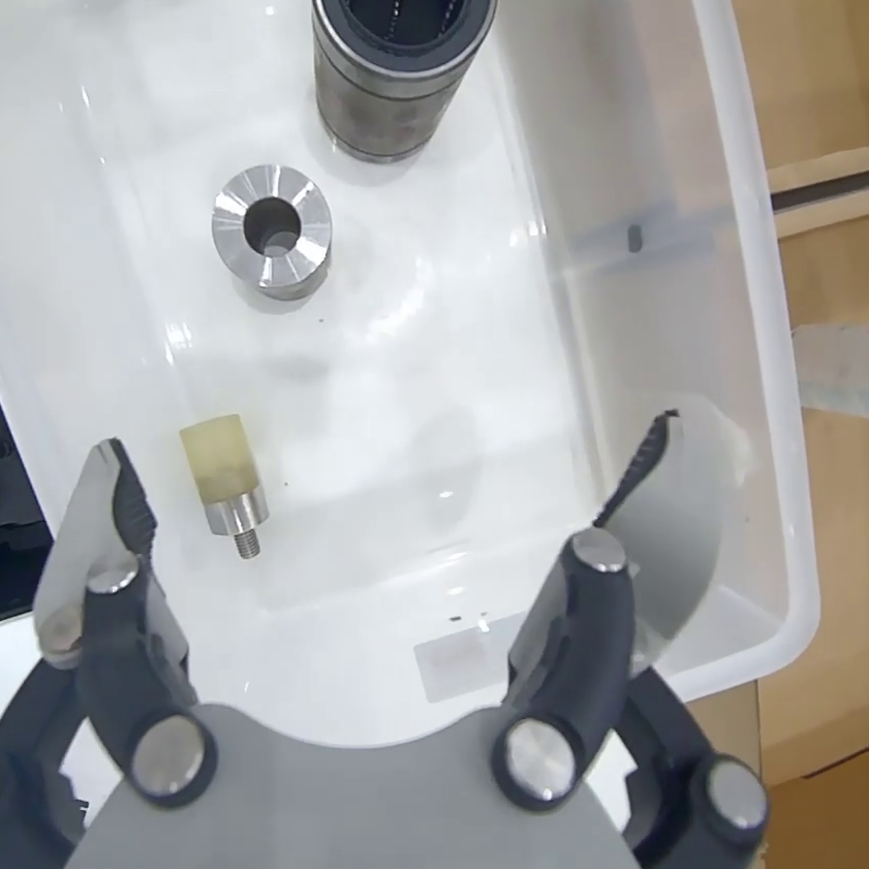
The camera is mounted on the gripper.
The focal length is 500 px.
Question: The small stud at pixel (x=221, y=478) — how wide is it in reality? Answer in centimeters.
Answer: Somewhere near 2.6 centimeters.

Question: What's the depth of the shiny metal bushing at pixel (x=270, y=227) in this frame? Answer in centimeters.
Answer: I'd estimate 16.9 centimeters.

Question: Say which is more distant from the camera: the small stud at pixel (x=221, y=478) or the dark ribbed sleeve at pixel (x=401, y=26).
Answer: Farther: the small stud

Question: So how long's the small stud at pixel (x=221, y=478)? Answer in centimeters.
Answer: close to 6.4 centimeters

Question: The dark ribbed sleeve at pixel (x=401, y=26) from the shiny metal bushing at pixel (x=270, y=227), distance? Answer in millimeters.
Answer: approx 83 millimeters

